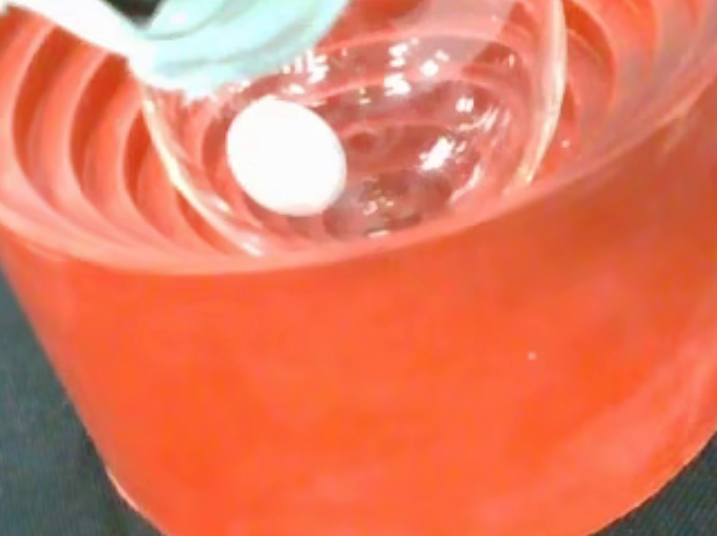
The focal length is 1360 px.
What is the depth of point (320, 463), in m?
0.14
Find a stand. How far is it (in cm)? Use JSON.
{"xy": [392, 396], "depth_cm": 13.6}
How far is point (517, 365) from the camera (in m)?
0.14
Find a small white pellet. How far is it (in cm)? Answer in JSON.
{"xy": [284, 152], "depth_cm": 14.3}
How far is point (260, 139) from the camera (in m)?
0.14
